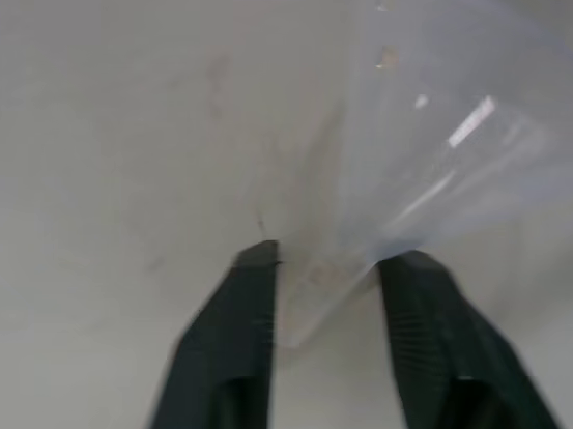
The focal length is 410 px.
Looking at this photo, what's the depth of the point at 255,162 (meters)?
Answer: 0.096 meters.
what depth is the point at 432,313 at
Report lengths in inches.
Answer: 2.7 inches.
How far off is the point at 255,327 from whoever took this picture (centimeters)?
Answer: 7.1 centimeters.
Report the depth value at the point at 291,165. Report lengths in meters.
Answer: 0.095 meters.
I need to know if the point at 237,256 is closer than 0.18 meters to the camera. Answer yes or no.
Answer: Yes.
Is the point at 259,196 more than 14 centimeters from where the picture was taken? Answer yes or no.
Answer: No.
